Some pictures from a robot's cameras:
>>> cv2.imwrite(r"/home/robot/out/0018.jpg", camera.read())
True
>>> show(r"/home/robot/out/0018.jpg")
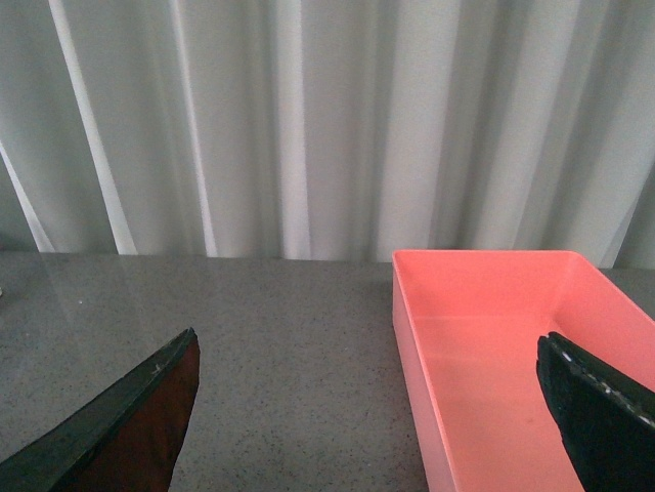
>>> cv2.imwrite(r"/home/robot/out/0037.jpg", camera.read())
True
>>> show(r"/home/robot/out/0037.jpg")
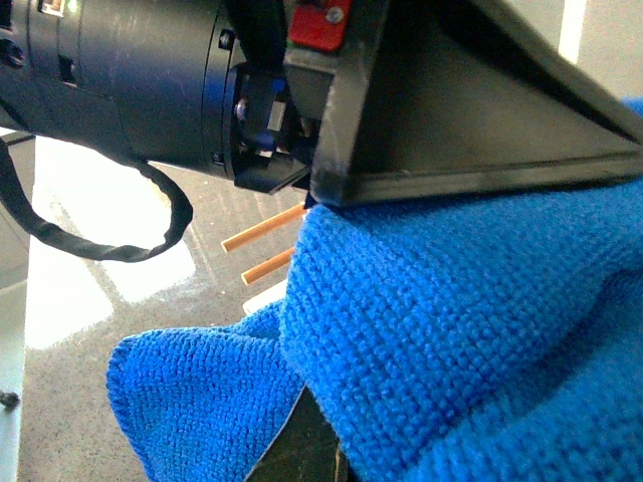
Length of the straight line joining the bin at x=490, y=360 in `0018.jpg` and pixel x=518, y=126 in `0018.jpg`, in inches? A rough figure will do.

13 inches

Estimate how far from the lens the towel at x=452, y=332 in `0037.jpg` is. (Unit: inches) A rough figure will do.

2 inches

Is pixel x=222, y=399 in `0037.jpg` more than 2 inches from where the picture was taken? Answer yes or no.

Yes

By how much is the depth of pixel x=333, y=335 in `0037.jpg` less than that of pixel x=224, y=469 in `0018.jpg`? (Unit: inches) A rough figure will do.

12 inches

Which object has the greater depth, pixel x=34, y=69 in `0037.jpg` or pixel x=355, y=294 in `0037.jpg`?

Pixel x=34, y=69 in `0037.jpg`

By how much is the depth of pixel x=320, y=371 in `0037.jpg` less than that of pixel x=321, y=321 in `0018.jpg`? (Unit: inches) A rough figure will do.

20 inches

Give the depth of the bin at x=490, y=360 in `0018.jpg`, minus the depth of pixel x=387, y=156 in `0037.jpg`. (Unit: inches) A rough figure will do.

17 inches

